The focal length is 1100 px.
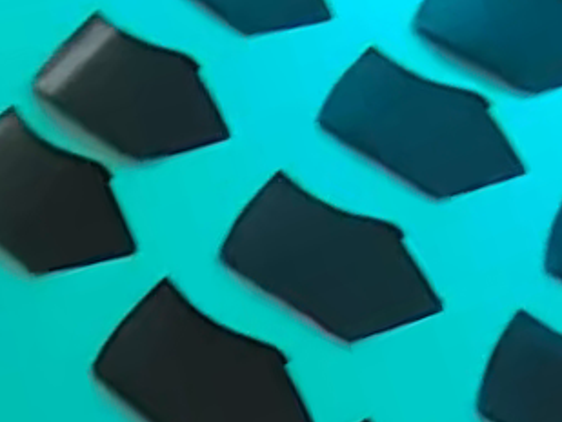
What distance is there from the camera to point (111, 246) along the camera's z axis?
67.7cm

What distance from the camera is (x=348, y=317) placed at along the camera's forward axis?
0.646 meters

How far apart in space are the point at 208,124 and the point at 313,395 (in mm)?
199

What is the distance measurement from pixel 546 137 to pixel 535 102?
0.025 metres

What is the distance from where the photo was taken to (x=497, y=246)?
656 mm

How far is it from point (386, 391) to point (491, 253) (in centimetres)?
10.7

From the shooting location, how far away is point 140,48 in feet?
2.445

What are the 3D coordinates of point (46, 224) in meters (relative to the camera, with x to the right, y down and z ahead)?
(-0.141, 0.009, 0.684)

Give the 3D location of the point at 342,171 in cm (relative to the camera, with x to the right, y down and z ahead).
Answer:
(3.9, -2.4, 69.4)

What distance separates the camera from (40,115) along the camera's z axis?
28.51 inches

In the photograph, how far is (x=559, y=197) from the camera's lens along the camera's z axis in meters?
0.681

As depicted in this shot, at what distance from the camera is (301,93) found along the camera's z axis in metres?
0.723

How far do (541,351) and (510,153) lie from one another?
0.138m

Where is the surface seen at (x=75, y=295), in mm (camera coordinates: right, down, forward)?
(-120, 50, 659)

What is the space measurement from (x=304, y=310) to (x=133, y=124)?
171 millimetres

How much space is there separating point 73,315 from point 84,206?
74 mm

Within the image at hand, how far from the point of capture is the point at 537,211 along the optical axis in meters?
0.674

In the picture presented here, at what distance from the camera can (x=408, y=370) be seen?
62.5 centimetres
